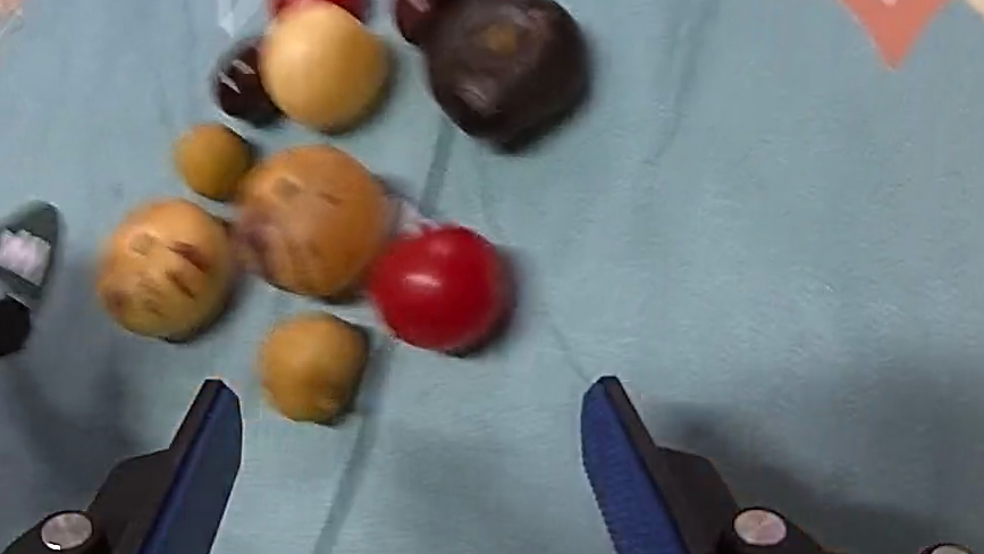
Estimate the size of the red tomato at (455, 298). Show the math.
True size ≈ 3.1 cm
Opposite edges: (386, 249), (496, 327)
Size in pixels = sqrt((496 - 386)^2 + (327 - 249)^2) = 135 px
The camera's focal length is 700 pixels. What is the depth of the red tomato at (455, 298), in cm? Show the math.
Distance from the camera = focal length * true size / size in pixels = 700 * 3.1 / 135 = 16.1 cm
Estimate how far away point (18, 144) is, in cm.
34.1
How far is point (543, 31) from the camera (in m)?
0.17
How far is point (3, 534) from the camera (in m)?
0.22
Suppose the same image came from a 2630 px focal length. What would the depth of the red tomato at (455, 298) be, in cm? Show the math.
Distance from the camera = focal length * true size / size in pixels = 2630 * 3.1 / 135 = 60.4 cm
